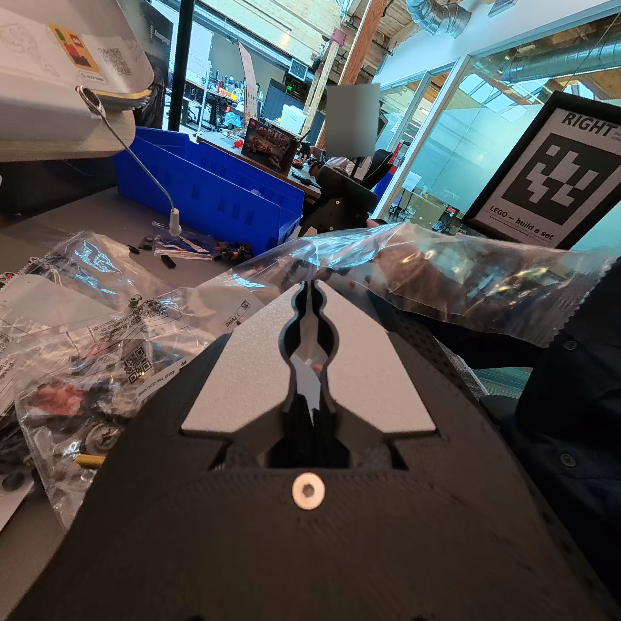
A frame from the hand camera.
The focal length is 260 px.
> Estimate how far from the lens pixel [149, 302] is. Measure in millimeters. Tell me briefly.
Pixel [149, 302] has a depth from the camera of 217 mm.
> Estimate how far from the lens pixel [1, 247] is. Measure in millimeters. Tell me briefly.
Pixel [1, 247] has a depth from the camera of 257 mm.
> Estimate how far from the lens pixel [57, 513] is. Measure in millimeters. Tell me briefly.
Pixel [57, 513] has a depth from the camera of 137 mm.
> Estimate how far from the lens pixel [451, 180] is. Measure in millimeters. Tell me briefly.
Pixel [451, 180] has a depth from the camera of 3494 mm.
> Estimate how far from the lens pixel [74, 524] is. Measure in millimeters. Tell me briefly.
Pixel [74, 524] has a depth from the camera of 48 mm.
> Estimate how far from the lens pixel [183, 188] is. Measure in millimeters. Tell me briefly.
Pixel [183, 188] has a depth from the camera of 414 mm.
